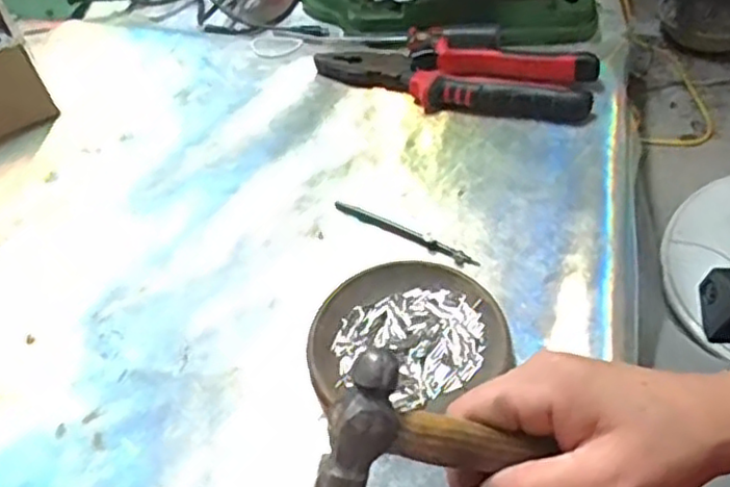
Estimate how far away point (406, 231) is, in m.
0.477
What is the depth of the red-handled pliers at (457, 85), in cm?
55.5
